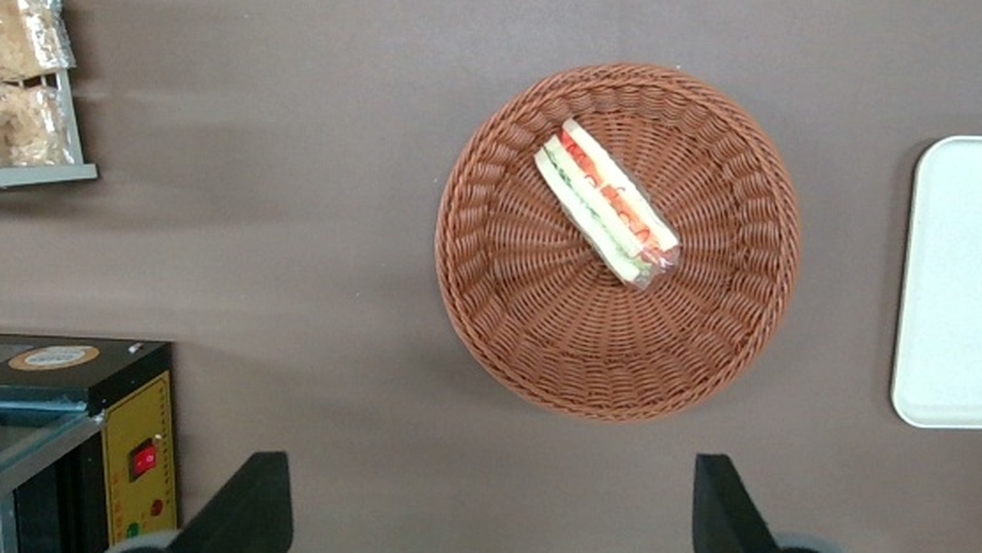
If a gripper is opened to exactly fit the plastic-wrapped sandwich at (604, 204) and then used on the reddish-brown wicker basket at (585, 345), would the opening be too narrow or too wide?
too narrow
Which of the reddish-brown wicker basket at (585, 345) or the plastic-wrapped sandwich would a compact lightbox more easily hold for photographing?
the plastic-wrapped sandwich
